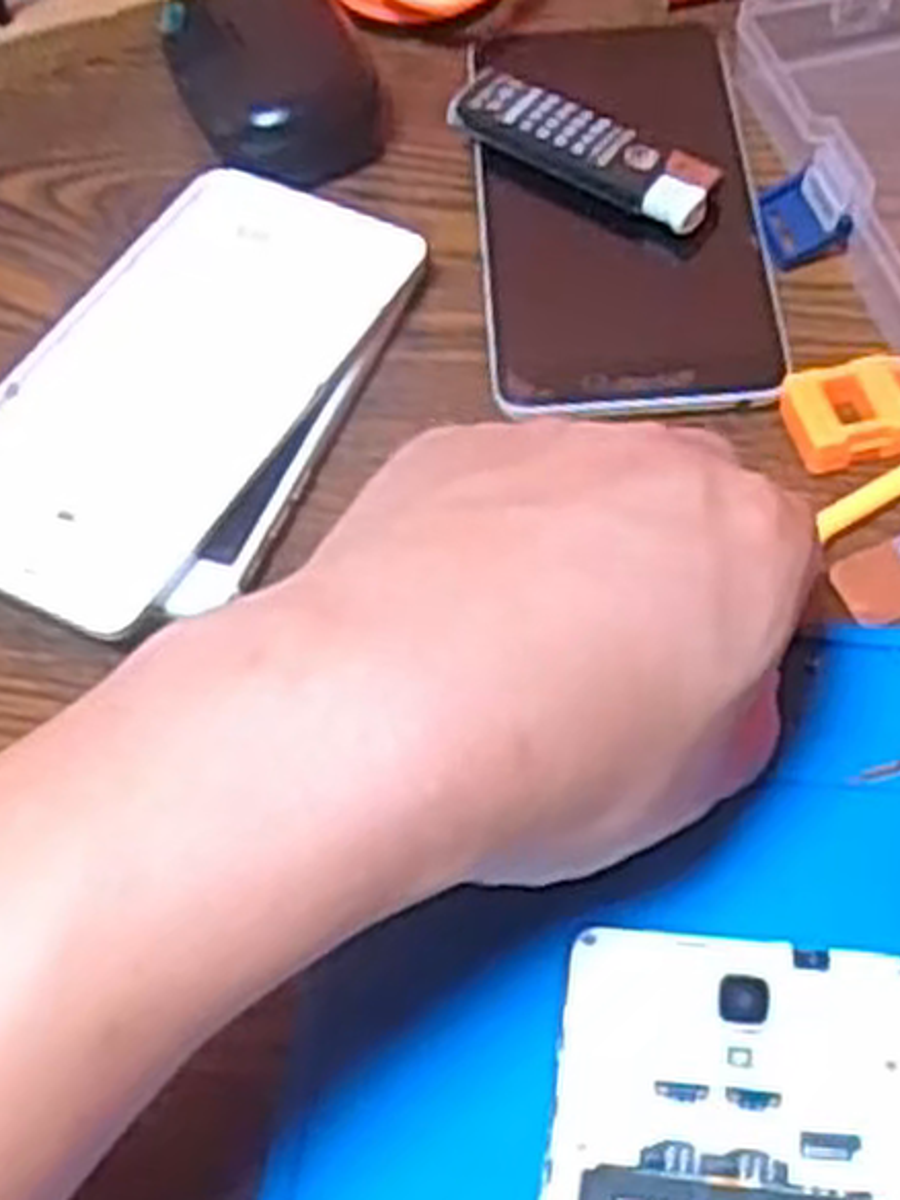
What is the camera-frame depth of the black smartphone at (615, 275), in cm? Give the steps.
Edges: (627, 27), (627, 414)
True span across the view ≈ 10.8 cm
Apparent span = 414 − 27 = 387 px
Focal length ≈ 1610 px
Depth = focal length × true span / apparent span = 1610 × 10.8 / 387 = 44.9 cm
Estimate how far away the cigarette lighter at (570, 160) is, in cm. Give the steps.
Edges: (459, 90), (708, 210)
True span across the view ≈ 7.7 cm
Apparent span = √((708 − 459)² + (210 − 90)²) = 276 px
Depth = focal length × true span / apparent span = 1610 × 7.7 / 276 = 44.9 cm
